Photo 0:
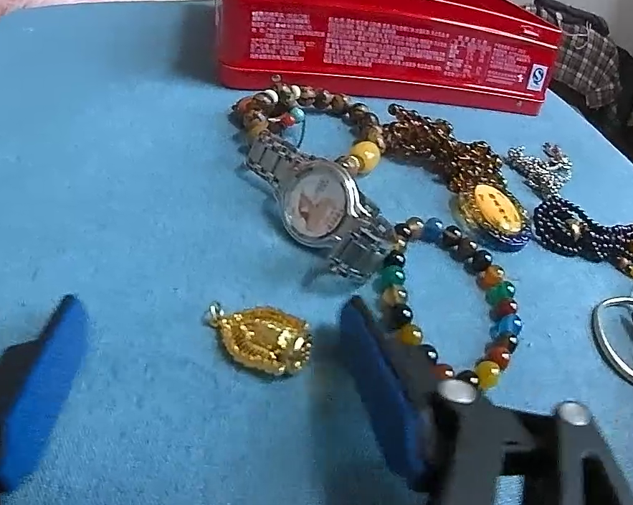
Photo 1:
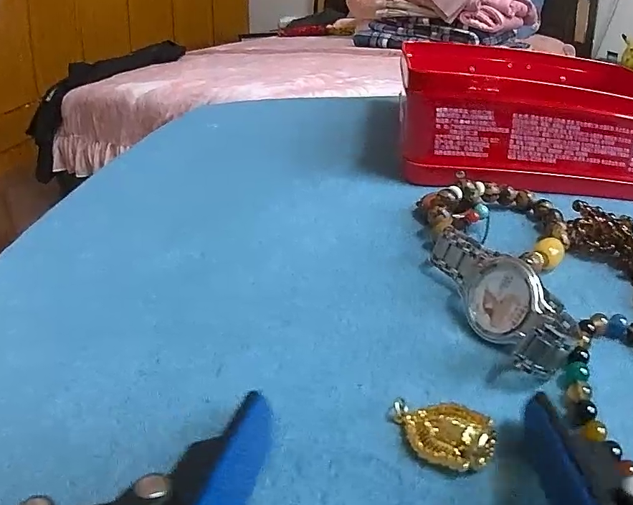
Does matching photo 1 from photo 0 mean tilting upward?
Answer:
Yes.
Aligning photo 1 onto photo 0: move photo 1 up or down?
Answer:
Up.
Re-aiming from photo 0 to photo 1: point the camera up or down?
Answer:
Up.
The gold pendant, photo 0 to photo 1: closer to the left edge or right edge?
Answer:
Right edge.
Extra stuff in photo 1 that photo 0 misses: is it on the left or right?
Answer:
Left.
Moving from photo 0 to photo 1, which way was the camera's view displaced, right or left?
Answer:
Left.
